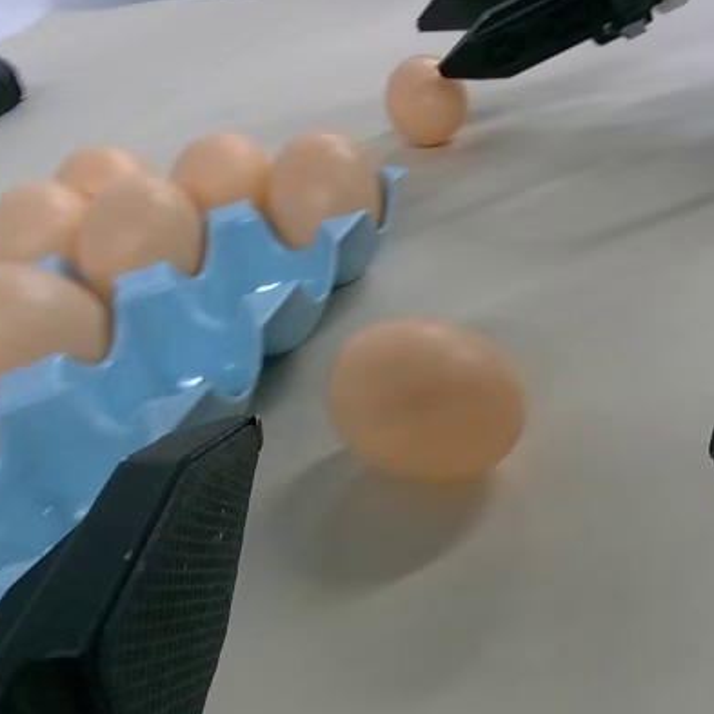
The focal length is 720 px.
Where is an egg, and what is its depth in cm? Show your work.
Position in the image: (427, 404)
Endpoints: (329, 400), (524, 400)
Size in the image = 524 - 329 = 195 px
Actual size ≈ 4.7 cm
Depth = focal length × actual size / size in the image = 720 × 4.7 / 195 = 17.4 cm
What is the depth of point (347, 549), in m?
0.167
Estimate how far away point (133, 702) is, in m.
0.062
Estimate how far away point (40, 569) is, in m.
0.063
